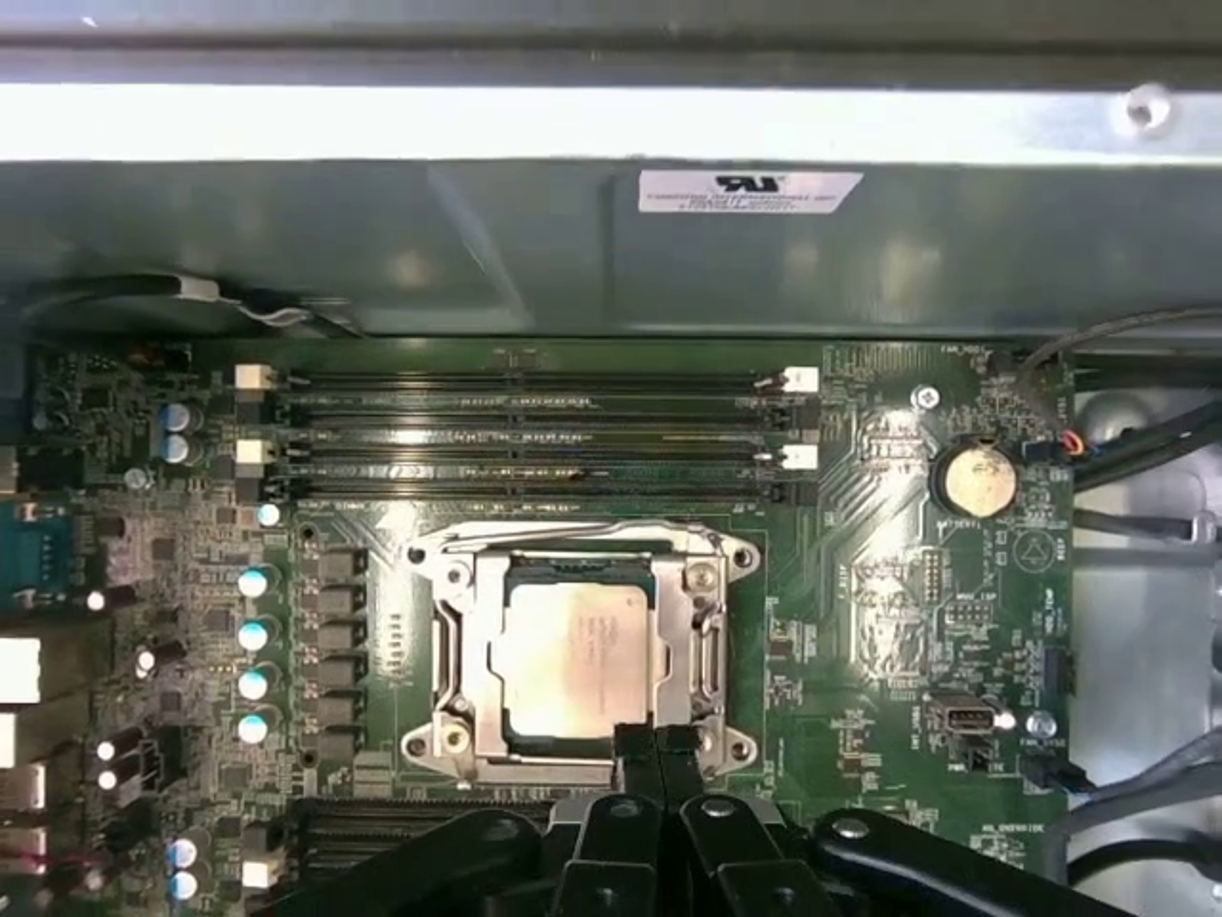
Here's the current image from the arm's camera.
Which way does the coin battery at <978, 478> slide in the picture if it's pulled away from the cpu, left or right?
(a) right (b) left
a
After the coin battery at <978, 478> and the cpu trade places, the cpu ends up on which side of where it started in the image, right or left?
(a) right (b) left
a
